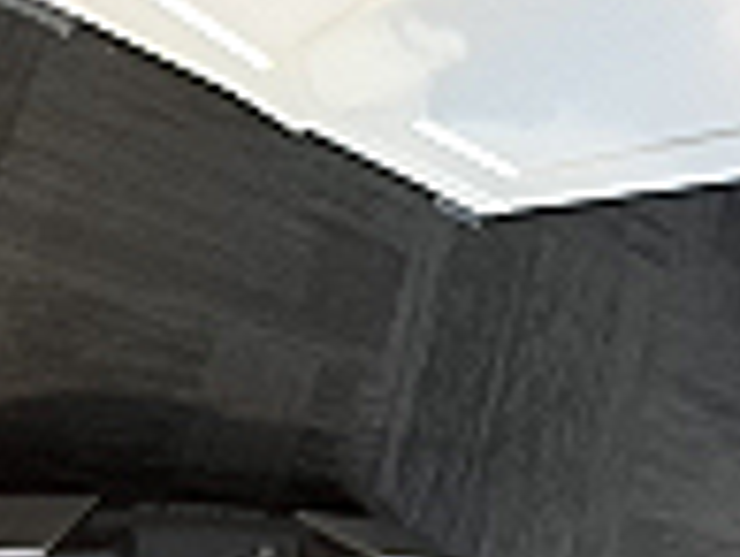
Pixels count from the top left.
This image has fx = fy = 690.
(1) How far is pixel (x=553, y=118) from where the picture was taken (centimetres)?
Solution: 75 centimetres
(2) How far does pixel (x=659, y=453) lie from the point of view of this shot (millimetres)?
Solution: 1478 millimetres
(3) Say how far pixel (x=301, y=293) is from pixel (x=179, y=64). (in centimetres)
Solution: 35 centimetres
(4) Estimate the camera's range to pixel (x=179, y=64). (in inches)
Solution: 36 inches
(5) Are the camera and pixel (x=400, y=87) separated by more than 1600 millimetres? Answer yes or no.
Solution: no
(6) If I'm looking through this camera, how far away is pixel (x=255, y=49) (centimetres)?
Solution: 78 centimetres
